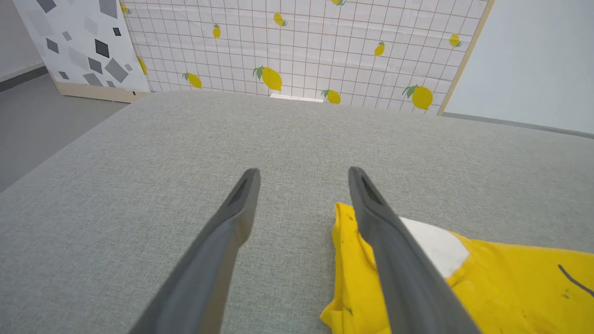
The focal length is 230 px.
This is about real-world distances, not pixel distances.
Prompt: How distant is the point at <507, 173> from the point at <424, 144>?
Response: About 10.1 cm

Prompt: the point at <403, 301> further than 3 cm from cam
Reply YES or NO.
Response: YES

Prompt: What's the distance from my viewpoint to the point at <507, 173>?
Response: About 26.9 cm

